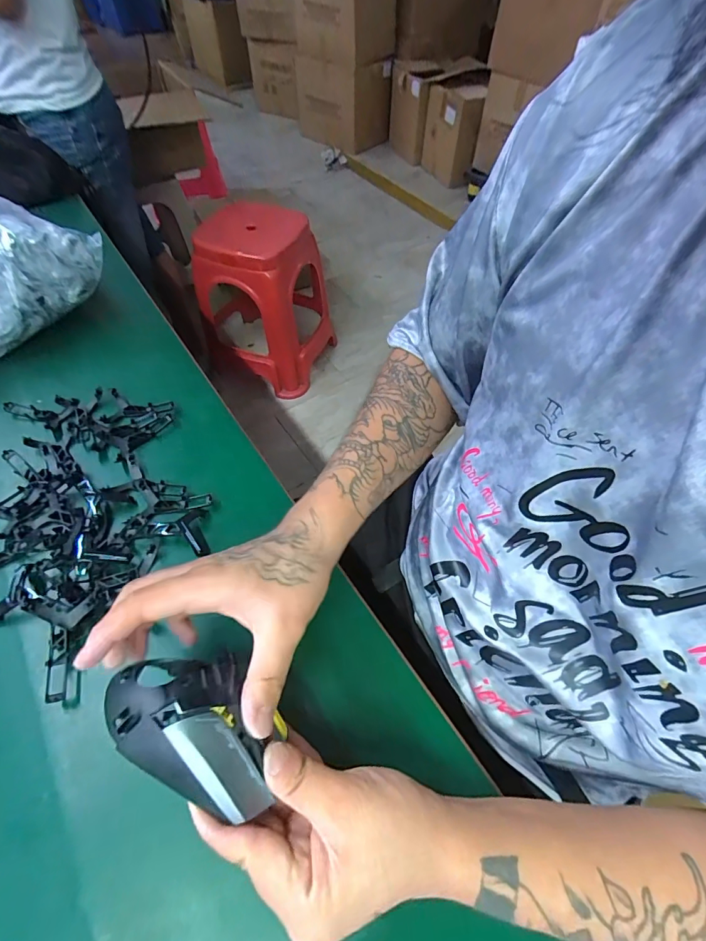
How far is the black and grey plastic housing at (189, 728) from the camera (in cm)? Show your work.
Endpoints: (114, 741), (265, 742)
True span ≈ 9.2 cm
Span in pixels = √((265 - 114)² + (742 - 741)²) = 151 px
Focal length ≈ 420 px
Distance from the camera = focal length · true span / span in pixels = 420 · 9.2 / 151 = 25.6 cm
